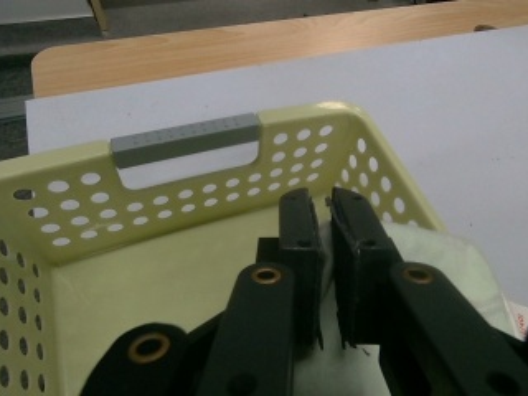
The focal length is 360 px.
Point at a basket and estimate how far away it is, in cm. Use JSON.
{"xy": [83, 258], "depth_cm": 22.4}
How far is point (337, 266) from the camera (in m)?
0.091
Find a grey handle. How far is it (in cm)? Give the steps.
Pixel: (146, 147)
Edges: (112, 154), (259, 126)
Size in pixels = sqrt((259 - 112)**2 + (154 - 126)**2) = 150 px
Physical size ~ 7.8 cm
Depth = focal length * physical size / size in pixels = 360 * 7.8 / 150 = 18.7 cm
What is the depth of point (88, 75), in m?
0.342
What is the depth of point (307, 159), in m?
0.239
